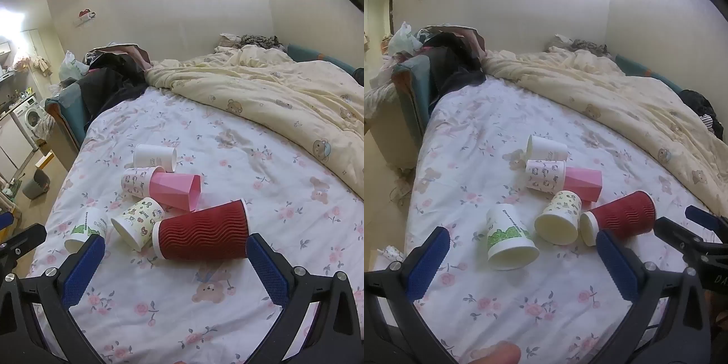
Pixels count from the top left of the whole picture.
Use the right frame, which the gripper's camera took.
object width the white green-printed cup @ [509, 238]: 0.06 meters
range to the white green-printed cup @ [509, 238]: 0.20 meters
